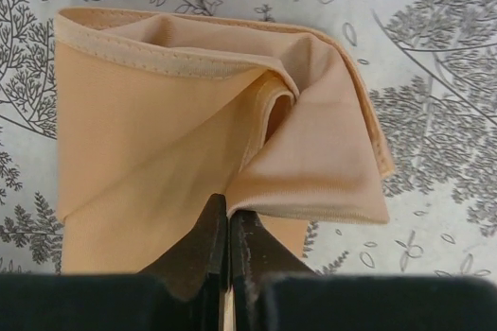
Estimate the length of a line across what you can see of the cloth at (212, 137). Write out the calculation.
True size ≈ 12.3 cm
Endpoints: (59, 140), (382, 135)
Size in pixels = √((382 − 59)² + (140 − 135)²) = 323 px
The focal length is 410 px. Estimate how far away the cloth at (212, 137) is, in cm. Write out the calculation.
Depth = focal length × true size / size in pixels = 410 × 12.3 / 323 = 15.6 cm
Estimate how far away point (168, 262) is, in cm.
8.5
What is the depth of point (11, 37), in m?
0.149
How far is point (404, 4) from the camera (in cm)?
14.2
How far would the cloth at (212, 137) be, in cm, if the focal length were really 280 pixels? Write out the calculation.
Depth = focal length × true size / size in pixels = 280 × 12.3 / 323 = 10.7 cm
